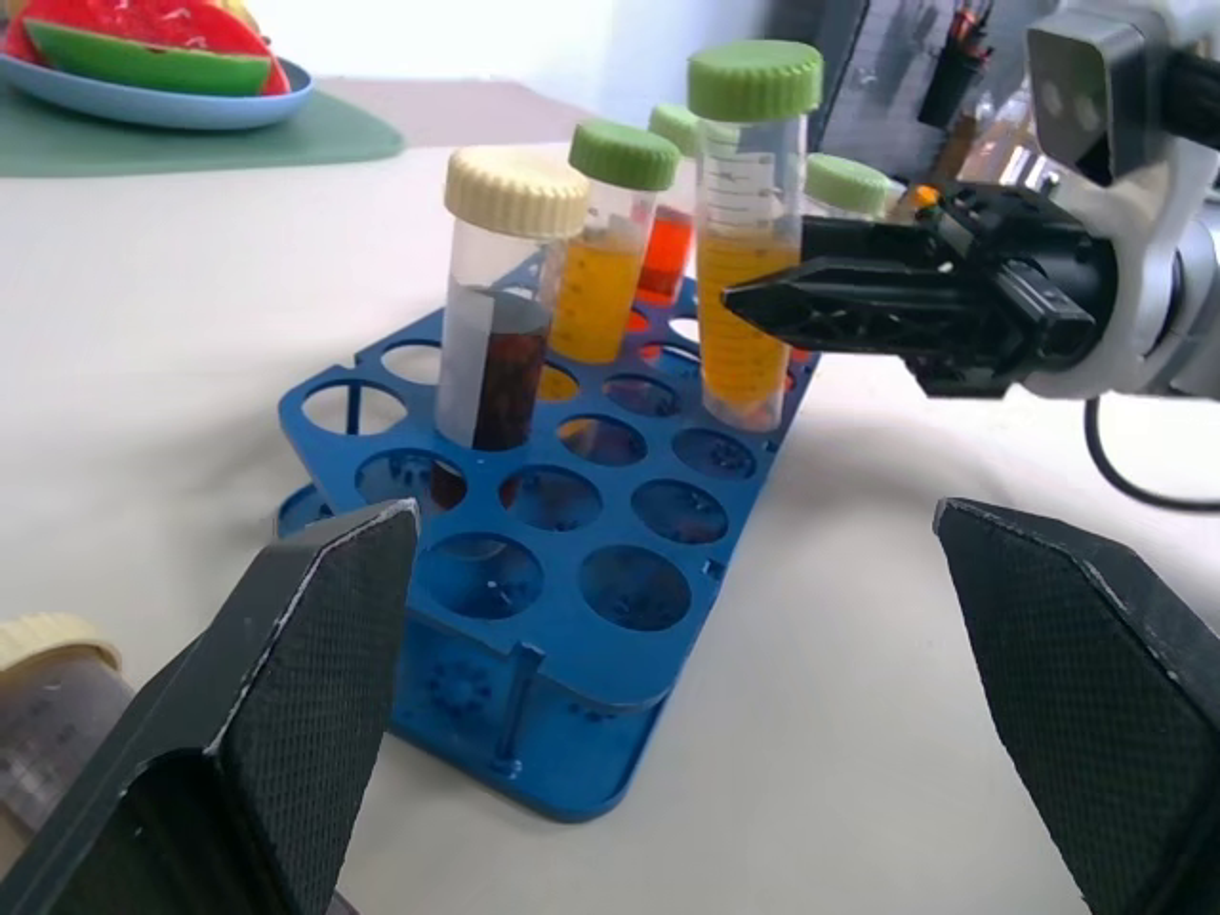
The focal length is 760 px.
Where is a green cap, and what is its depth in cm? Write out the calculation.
Position in the image: (744, 81)
Edge pixels: (689, 81), (820, 81)
Apparent size = 820 - 689 = 131 px
Physical size ≈ 3.4 cm
Distance from the camera = focal length × physical size / apparent size = 760 × 3.4 / 131 = 19.7 cm
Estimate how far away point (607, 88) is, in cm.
98.4
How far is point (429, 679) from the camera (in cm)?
18.9
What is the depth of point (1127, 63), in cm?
18.6
